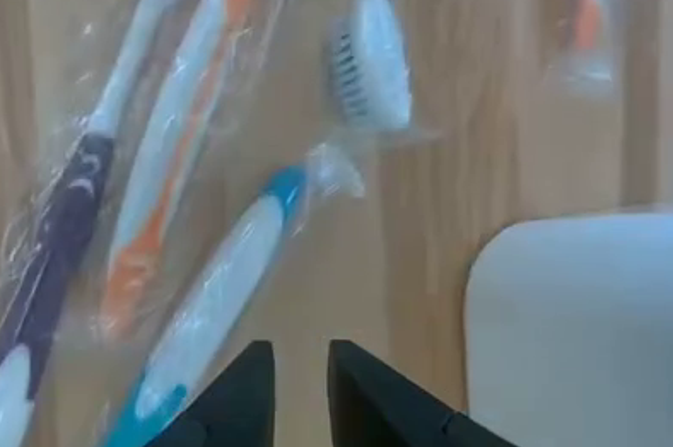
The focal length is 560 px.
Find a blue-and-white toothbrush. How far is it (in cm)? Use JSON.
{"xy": [207, 314], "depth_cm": 13.7}
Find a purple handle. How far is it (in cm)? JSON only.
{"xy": [70, 214], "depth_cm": 12.8}
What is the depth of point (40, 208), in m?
0.126
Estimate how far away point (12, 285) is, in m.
0.125
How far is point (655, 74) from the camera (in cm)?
18.0
